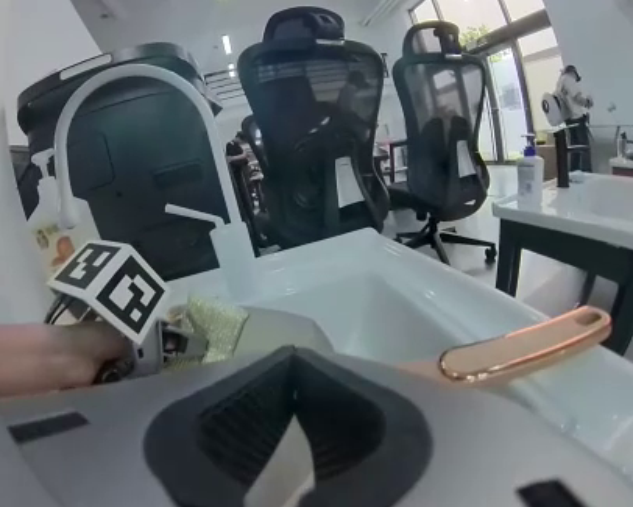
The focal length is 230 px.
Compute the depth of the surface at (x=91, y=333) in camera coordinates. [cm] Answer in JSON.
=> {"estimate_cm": 14.6}
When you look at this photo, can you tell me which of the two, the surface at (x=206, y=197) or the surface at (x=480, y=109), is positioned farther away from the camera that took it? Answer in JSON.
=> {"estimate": "surface at (x=480, y=109)"}
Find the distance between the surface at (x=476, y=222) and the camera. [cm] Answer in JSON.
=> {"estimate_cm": 151.4}
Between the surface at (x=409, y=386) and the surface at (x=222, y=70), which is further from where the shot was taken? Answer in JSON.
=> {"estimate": "surface at (x=222, y=70)"}
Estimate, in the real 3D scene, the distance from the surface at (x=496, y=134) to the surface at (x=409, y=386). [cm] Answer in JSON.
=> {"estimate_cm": 552.4}
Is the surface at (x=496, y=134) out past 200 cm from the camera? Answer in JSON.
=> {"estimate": true}
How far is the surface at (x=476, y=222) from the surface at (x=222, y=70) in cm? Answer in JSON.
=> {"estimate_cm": 510.5}
